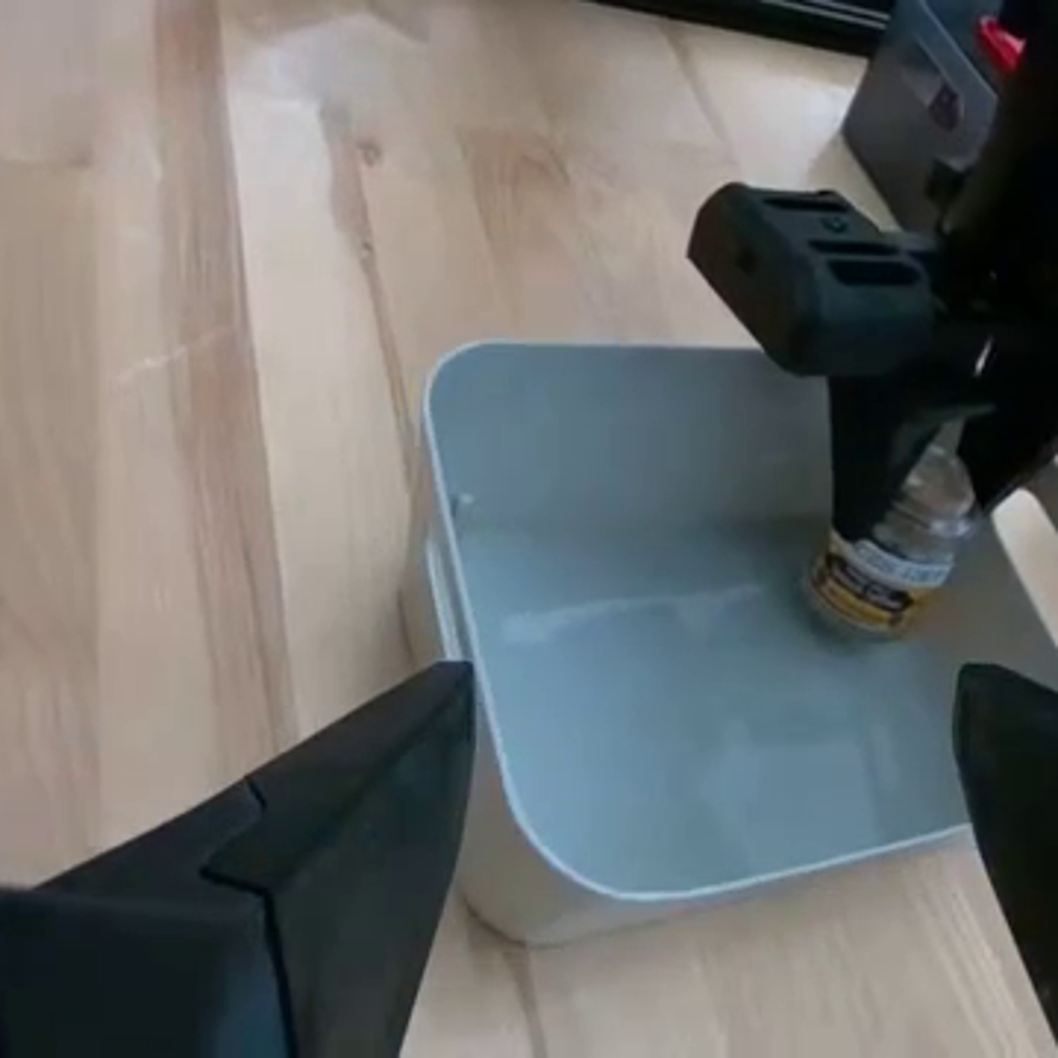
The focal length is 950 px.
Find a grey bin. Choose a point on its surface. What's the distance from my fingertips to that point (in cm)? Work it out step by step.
Where the fingertips would meet: at (720, 695), depth: about 10.9 cm
Grey bin: at (715, 747), depth: about 28.9 cm
Forward = object depth - fingertip depth = 28.9 - 10.9 = 18.0 cm
Right of the fingertips: about 1.6 cm
Down from the fingertips: about 4.7 cm
Straight-line distance = sqrt(forward^2 + right^2 + down^2) = sqrt(18.0^2 + 1.6^2 + 4.7^2) = 18.7 cm
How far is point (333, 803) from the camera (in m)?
0.070
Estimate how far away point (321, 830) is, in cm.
6.6
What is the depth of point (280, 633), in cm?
26.3
